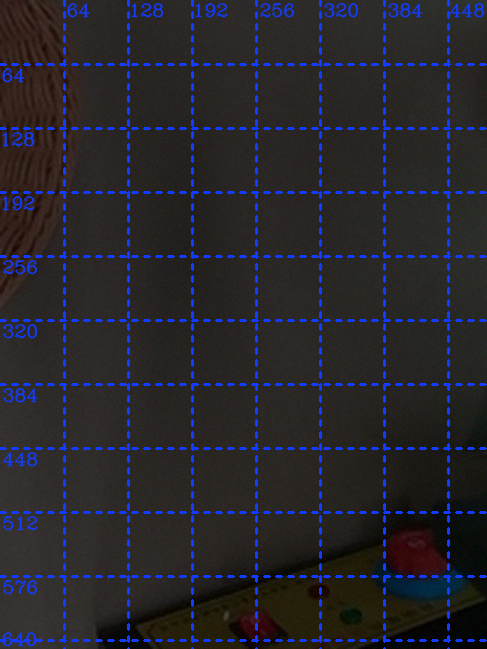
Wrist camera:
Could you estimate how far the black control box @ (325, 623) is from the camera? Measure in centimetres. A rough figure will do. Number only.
64

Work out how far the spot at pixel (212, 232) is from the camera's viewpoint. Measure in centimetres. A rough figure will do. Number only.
64

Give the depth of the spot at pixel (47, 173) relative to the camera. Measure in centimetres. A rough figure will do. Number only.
53

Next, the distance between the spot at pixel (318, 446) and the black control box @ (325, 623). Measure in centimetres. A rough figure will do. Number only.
12

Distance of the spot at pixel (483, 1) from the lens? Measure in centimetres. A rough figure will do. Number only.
71

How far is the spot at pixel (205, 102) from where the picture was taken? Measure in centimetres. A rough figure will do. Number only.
62

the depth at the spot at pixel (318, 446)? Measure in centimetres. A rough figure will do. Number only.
71

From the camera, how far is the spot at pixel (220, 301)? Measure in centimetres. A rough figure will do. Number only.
65

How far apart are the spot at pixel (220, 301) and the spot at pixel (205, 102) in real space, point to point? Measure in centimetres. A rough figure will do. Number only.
13

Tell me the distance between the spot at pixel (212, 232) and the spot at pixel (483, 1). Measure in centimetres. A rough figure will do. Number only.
28

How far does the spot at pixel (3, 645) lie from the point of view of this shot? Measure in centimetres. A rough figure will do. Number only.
62

